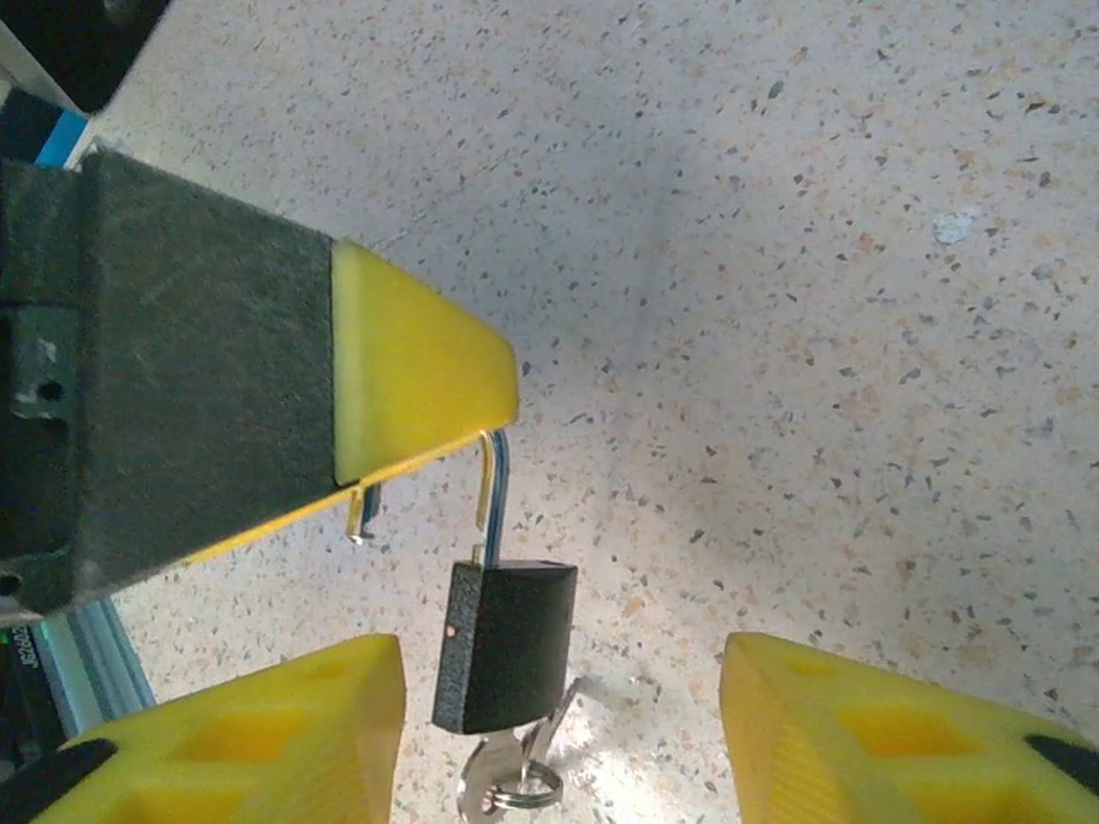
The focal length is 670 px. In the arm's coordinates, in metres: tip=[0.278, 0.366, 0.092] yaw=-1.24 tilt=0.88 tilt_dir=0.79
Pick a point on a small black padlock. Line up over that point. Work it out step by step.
Small black padlock: pixel (503, 649)
Where the gripper would land: (719, 650)
Gap right in the image ≈ -0.017 m
Gap up in the image ≈ 0.002 m
Image right, in the arm's axes = (cos(yaw), sin(yaw)) = (cos(-1.24), sin(-1.24)) = (0.325, -0.946)
Image up, in the arm's axes = (-sin(yaw), cos(yaw)) = (0.946, 0.325)
Move = gap right * image right + gap up * image up = -0.017 * (0.325, -0.946) + 0.002 * (0.946, 0.325) = (-0.004, 0.017) m
New position = tip + move = (0.278, 0.366) + (-0.004, 0.017) = (0.274, 0.383) m
Distance to move = sqrt((-0.004)^2 + 0.017^2) = 0.017 m
Already lined up (within 0.02 m)? 0.017 < 0.02, so yes
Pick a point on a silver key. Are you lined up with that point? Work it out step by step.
Silver key: pixel (512, 769)
Where the gripper would land: (719, 650)
Gap right in the image ≈ -0.031 m
Gap up in the image ≈ -0.021 m
Image right, in the arm's axes = (cos(yaw), sin(yaw)) = (cos(-1.24), sin(-1.24)) = (0.325, -0.946)
Image up, in the arm's axes = (-sin(yaw), cos(yaw)) = (0.946, 0.325)
Move = gap right * image right + gap up * image up = -0.031 * (0.325, -0.946) + (-0.021) * (0.946, 0.325) = (-0.030, 0.023) m
New position = tip + move = (0.278, 0.366) + (-0.030, 0.023) = (0.248, 0.389) m
Distance to move = sqrt((-0.030)^2 + 0.023^2) = 0.038 m
Lined up (within 0.02 m)? 0.038 >= 0.02, so no
